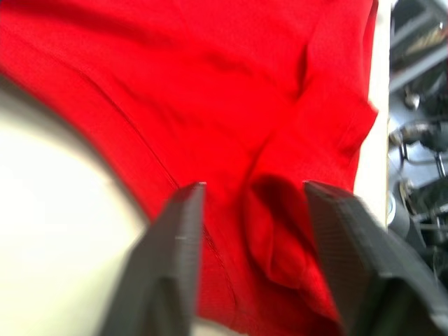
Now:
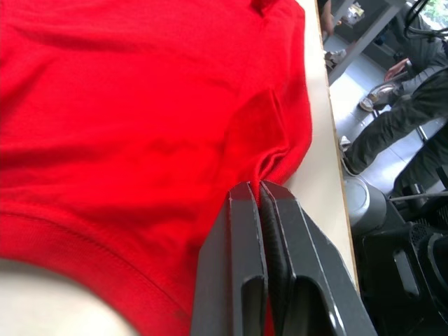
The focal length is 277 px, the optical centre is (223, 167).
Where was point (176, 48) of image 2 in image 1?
out of view
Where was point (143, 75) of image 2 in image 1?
out of view
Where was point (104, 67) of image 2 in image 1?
out of view
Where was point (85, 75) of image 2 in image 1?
out of view
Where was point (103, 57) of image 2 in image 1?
out of view
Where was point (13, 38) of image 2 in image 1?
out of view
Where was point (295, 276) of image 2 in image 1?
on the gripper
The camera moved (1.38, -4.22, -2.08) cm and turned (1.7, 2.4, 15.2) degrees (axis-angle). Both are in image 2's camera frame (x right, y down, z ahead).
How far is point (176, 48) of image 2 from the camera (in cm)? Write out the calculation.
Match in image 1: out of view, so can't triangulate
Estimated depth ≈ 21.4 cm
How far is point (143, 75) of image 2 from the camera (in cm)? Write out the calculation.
Match in image 1: out of view, so can't triangulate
Estimated depth ≈ 18.8 cm
